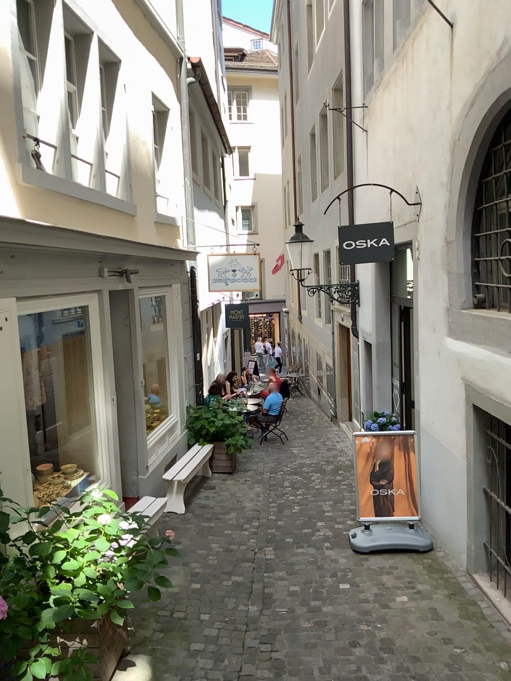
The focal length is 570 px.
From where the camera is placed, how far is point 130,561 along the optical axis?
379cm

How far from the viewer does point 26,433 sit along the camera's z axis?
13.5 ft

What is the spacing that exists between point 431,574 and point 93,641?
289 centimetres

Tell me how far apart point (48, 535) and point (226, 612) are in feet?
5.59

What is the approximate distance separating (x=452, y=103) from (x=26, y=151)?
127 inches

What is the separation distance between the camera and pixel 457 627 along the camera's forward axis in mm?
4055

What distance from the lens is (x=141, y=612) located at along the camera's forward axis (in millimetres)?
4340

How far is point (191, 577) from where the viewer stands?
497cm

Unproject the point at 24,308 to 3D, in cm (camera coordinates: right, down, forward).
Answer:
(-173, -22, 422)

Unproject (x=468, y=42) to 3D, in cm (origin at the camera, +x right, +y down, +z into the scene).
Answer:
(151, -211, 404)

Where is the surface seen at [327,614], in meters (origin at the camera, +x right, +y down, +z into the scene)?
(0.54, 2.11, 4.33)

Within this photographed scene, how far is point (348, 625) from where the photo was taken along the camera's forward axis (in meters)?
4.17

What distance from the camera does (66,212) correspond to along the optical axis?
472cm

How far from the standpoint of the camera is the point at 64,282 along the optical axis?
4.73 meters

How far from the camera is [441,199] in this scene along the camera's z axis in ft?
15.6
